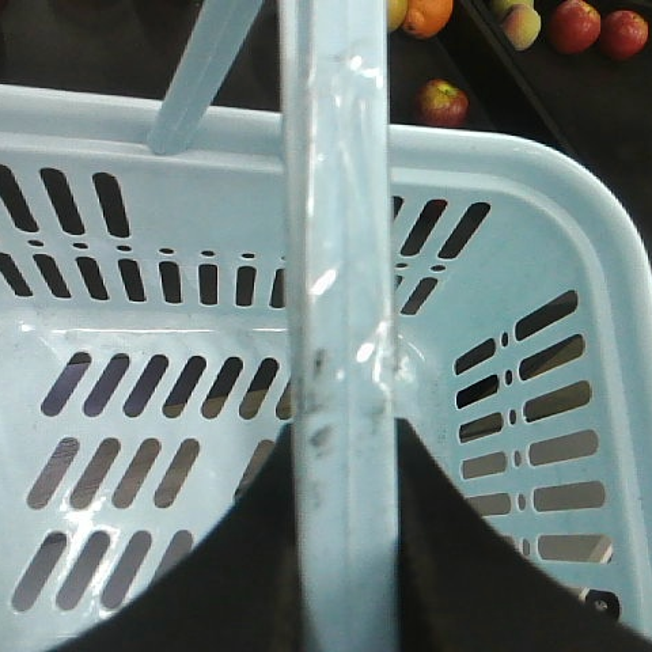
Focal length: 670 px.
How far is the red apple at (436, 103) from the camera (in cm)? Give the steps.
True size ≈ 6.8 cm
Opposite edges: (416, 103), (467, 103)
Size in the image = 467 − 416 = 51 px
Depth = focal length × true size ÷ size in the image = 670 × 6.8 ÷ 51 = 89.3 cm
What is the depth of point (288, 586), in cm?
7.0
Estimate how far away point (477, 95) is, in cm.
105.5
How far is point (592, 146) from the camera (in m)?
1.125
